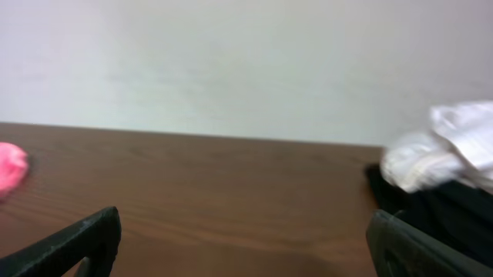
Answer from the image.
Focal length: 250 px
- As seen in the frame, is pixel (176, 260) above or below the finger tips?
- Below.
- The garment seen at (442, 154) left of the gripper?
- Nope.
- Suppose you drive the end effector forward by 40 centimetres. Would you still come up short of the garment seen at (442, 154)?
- Nope.
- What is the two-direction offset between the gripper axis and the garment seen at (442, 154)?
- 22.8 centimetres right, 6.5 centimetres down.
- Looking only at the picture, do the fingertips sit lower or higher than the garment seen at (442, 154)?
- Lower.
